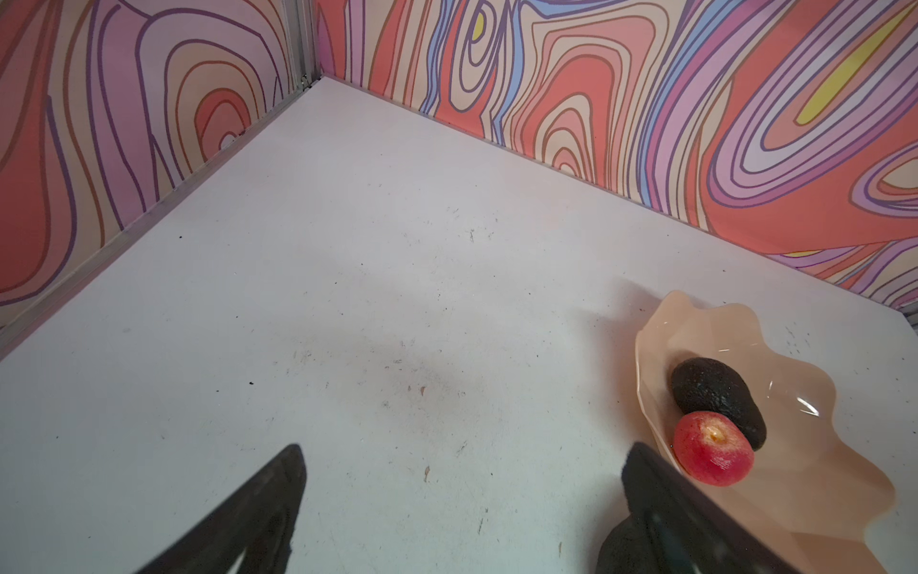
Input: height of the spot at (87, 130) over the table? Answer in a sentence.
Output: Its height is 49 millimeters.
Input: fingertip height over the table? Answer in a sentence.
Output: The tips are 196 millimeters up.
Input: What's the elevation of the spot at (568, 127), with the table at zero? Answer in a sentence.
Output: Its height is 51 millimeters.
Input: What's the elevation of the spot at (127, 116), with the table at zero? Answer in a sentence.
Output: Its height is 44 millimeters.
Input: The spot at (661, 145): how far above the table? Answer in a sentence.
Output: Its height is 79 millimeters.
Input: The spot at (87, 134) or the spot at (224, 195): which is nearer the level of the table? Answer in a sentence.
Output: It's the spot at (224, 195).
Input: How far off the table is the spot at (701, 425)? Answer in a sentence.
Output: It's 56 millimeters up.
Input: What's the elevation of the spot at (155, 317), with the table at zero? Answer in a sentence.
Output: Its height is 0 millimeters.
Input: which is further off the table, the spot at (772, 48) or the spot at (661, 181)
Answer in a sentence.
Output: The spot at (772, 48) is higher.
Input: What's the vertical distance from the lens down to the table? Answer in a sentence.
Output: It's 300 millimeters up.
